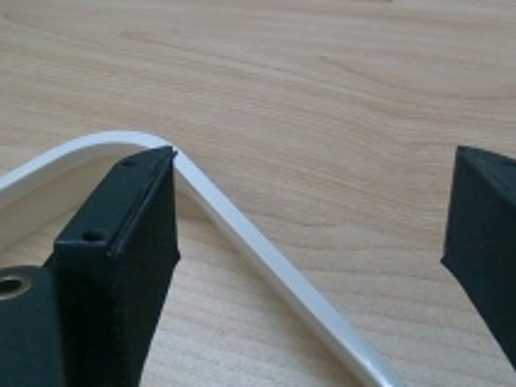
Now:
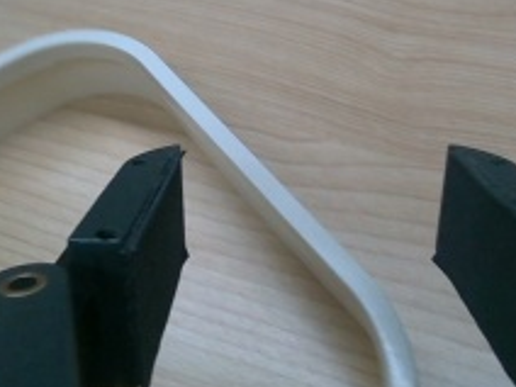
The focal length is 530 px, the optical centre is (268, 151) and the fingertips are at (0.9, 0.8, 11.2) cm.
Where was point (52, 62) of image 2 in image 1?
[87, 159]
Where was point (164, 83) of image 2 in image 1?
[180, 169]
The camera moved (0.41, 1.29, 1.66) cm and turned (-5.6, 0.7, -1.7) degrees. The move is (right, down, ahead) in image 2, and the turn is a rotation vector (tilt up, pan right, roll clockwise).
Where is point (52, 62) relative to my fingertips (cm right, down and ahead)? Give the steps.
In image 1: (87, 159)
Lens distortion: small
Without the rotation = (87, 159) rotated by (5.6, -0.7, 1.7) degrees = (80, 102)
Shift in y = 102 - 62 = 40 px
Pixels from centre = 102 - 151 = -49 px
Depth = (focal length · move down - pixels from centre · move ahead) / shift = (530 · 1.29 - (-49) · 1.66) / 40 = (683.7 - (-81.34)) / 40 = 765.04 / 40 = 19.1 cm
Right of the camera = (x - centre x) · depth / focal length = (52 - 268) · 19.1 / 530 = -7.8 cm
Down from the camera = (y - centre y) · depth / focal length = (62 - 151) · 19.1 / 530 = -3.2 cm
From the fingertips = (right, down, depth) - fingertips = (-7.8, -3.2, 19.1) - (0.9, 0.8, 11.2) = (-8.7, -4.0, 7.9) cm
Is that point where the fingertips would close? no
